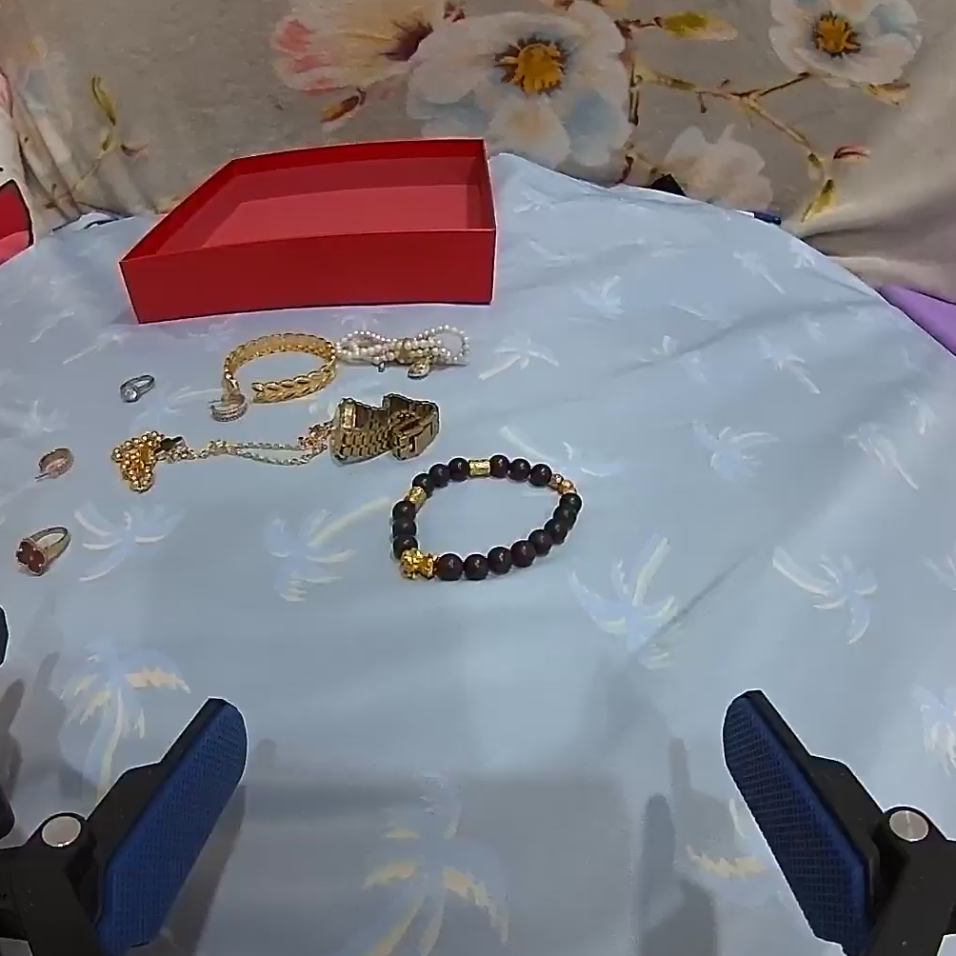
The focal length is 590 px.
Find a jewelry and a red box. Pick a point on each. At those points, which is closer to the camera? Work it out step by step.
Jewelry: at (417, 564), depth ≈ 18.0 cm
Red box: at (322, 207), depth ≈ 44.6 cm
Depths: 18.0 < 44.6
Closer: jewelry
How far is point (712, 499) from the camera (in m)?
0.22
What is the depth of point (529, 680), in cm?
15.7
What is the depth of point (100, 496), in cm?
20.1
